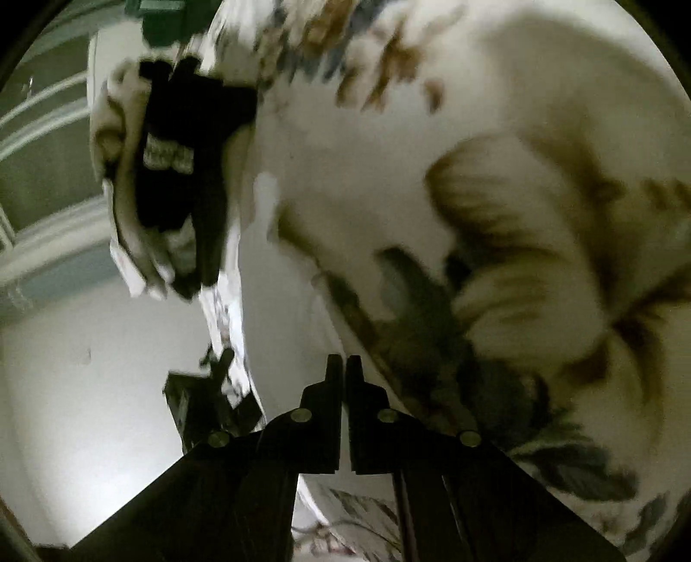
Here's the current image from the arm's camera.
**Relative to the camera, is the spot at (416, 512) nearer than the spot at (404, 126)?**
Yes.

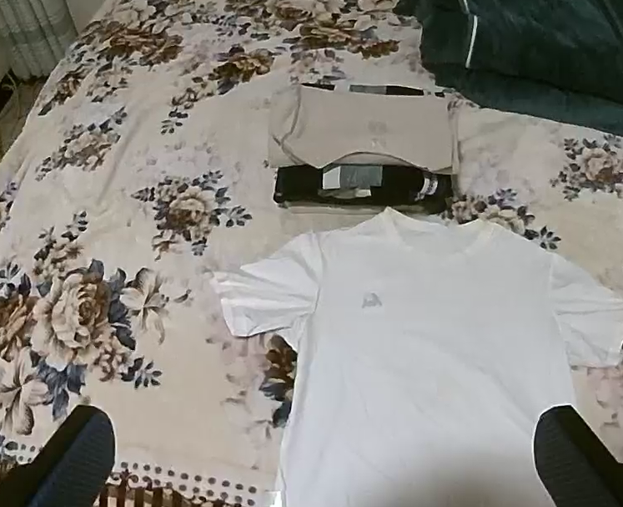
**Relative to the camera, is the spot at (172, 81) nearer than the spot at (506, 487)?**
No.

